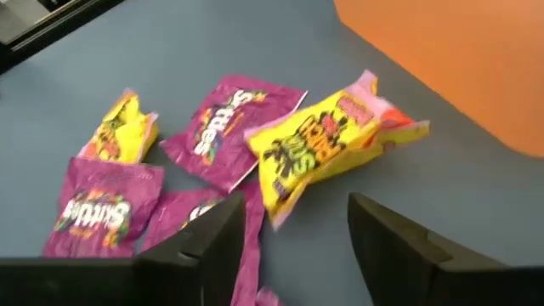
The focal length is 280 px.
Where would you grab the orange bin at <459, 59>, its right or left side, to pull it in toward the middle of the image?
Left
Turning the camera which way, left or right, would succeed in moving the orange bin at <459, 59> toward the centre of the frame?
Right
